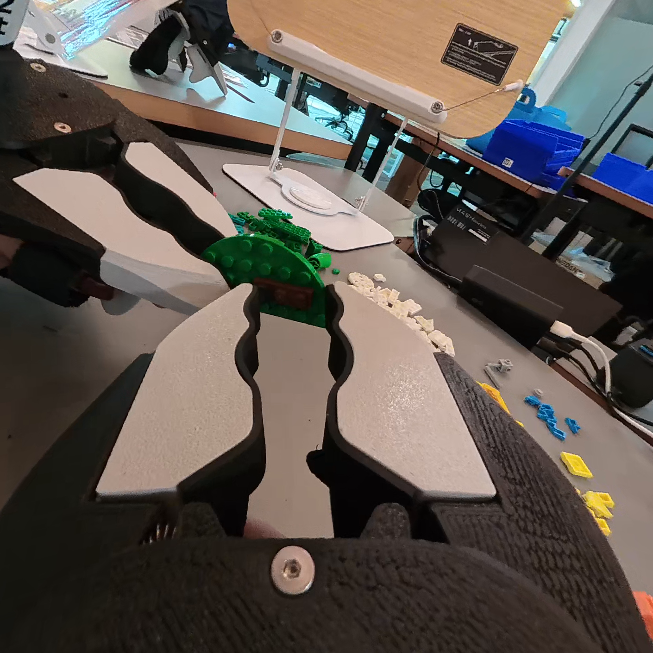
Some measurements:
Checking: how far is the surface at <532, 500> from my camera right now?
Its depth is about 6.7 centimeters.

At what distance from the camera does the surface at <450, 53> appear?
40.4 centimeters, roughly.

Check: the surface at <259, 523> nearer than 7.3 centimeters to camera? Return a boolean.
False

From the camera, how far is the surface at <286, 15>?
The surface at <286, 15> sits about 39.3 centimeters away.

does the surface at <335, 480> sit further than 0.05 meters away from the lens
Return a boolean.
True

